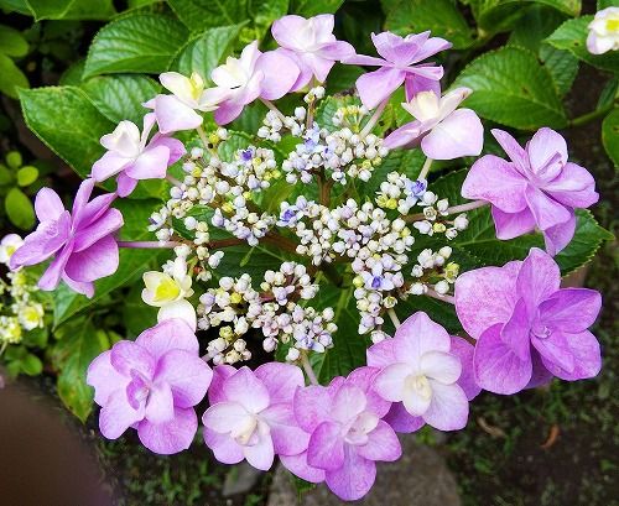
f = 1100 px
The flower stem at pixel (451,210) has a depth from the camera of 0.34 metres.
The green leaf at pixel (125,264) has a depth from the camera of 0.44 metres.
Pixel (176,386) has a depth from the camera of 0.32 metres.
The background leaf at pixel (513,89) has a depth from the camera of 0.48 metres.
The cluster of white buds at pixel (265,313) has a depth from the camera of 0.33 metres.
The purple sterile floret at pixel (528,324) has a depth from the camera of 0.30 metres.
